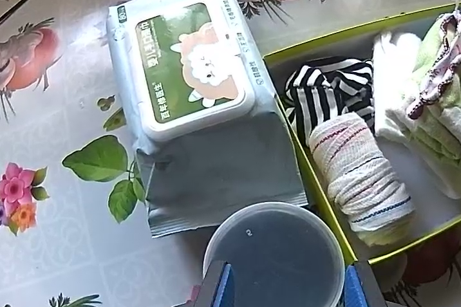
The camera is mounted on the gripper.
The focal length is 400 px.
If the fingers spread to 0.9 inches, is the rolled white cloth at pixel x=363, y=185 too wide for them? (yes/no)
Yes
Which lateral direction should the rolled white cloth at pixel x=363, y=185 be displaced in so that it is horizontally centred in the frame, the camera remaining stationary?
Left
